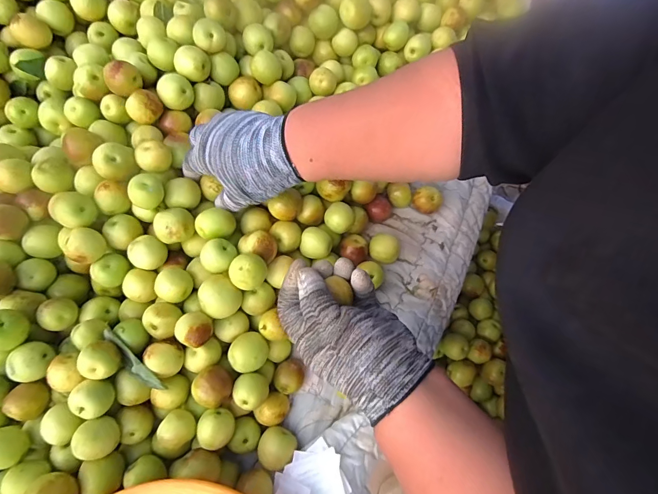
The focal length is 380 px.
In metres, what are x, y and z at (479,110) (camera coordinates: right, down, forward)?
(0.109, -0.099, 0.270)

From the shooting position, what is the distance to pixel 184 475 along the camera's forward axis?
344mm

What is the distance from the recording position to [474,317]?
607mm

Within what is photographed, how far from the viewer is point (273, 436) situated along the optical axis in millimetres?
394

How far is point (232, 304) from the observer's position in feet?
1.26

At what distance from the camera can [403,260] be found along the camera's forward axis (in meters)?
0.47

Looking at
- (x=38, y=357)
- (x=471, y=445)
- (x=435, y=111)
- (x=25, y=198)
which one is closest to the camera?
(x=471, y=445)

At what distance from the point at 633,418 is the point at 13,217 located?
1.732ft

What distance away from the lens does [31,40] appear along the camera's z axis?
17.55 inches

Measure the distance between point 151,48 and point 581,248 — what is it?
0.47m

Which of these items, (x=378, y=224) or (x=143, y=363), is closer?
(x=143, y=363)

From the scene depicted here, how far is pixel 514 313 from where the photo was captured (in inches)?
9.95

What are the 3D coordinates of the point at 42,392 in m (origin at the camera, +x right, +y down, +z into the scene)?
(-0.272, 0.139, 0.370)

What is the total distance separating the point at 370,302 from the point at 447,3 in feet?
1.54

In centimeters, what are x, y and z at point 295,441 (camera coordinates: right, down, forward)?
(-3.4, 20.1, 39.5)

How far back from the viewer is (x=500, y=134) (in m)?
0.27

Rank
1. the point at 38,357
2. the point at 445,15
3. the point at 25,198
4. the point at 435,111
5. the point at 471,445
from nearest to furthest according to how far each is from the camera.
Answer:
1. the point at 471,445
2. the point at 435,111
3. the point at 38,357
4. the point at 25,198
5. the point at 445,15

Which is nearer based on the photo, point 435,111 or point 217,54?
point 435,111

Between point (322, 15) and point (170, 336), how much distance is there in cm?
43.2

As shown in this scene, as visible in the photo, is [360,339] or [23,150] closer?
[360,339]

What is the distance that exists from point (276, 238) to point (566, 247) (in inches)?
11.06

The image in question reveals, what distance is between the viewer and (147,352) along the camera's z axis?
36.8cm

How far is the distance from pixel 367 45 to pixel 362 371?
1.445 feet
